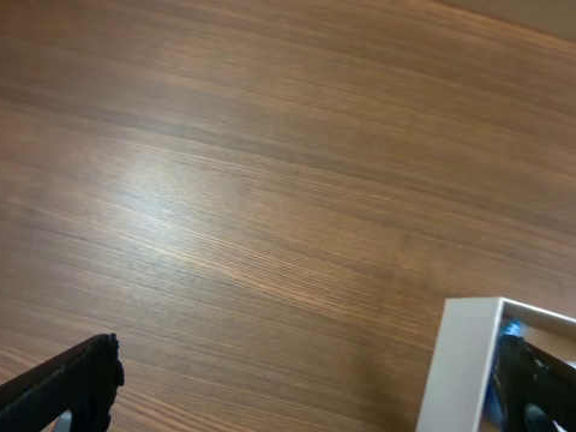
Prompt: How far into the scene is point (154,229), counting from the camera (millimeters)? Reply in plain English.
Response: The distance between the lens and point (154,229) is 400 millimeters.

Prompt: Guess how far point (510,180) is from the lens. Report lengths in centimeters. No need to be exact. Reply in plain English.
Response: The camera is separated from point (510,180) by 40 centimeters.

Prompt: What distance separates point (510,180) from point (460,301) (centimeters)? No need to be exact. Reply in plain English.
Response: As the crow flies, point (510,180) to point (460,301) is 15 centimeters.

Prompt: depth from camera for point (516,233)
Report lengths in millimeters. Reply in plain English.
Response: The z-distance from the camera to point (516,233) is 388 millimeters.

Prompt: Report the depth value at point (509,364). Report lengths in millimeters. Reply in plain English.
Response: Point (509,364) is at a depth of 86 millimeters.

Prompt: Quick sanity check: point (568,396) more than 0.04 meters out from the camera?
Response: Yep.

